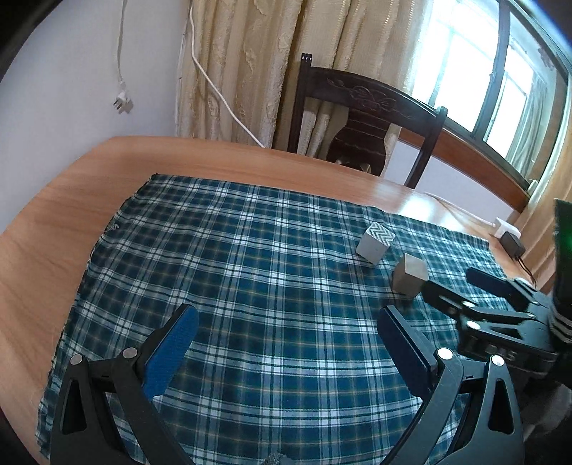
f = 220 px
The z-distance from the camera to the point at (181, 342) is 3.3 inches.
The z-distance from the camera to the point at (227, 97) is 22.5 inches.
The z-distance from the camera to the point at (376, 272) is 8.7 inches.
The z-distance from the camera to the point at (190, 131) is 24.5 inches.
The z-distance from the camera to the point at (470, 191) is 27.0 inches.
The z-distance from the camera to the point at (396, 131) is 19.8 inches.
